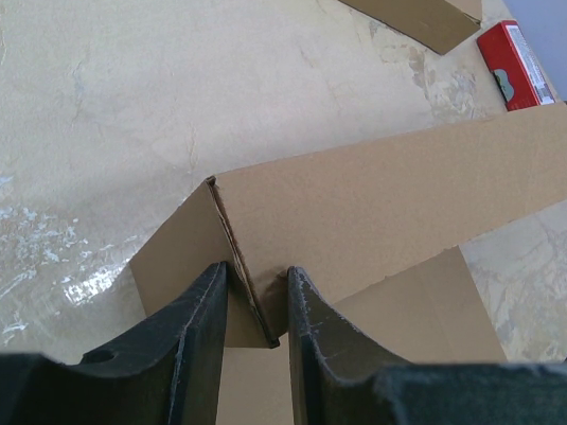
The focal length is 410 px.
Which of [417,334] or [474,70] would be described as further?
[474,70]

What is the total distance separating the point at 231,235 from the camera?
141 mm

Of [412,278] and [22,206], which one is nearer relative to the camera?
[22,206]

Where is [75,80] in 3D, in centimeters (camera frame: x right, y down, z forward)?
(-15.8, -10.1, 30.8)

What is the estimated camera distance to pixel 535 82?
21.47 inches

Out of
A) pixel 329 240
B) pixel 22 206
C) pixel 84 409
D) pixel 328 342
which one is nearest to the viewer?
pixel 84 409

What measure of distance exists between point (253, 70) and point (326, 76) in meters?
0.085

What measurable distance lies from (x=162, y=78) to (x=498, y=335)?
424mm

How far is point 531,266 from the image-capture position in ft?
1.645

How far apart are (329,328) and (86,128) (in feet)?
0.910

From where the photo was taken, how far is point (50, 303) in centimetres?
26.3

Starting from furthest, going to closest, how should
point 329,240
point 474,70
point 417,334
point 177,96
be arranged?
point 474,70
point 417,334
point 177,96
point 329,240

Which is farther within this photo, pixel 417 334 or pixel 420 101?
pixel 420 101

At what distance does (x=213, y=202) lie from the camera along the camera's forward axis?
141 mm

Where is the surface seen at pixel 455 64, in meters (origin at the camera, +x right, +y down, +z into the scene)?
(0.228, -0.197, 0.544)

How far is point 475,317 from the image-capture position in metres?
0.433

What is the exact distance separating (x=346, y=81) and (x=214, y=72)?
0.149m

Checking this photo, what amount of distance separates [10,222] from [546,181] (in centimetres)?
33.3

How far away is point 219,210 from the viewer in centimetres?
14.1

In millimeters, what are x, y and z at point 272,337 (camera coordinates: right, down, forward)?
(-4, 42, 140)

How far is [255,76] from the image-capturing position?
0.387 m

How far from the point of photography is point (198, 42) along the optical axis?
1.207 ft

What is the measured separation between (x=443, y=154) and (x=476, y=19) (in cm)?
37.2
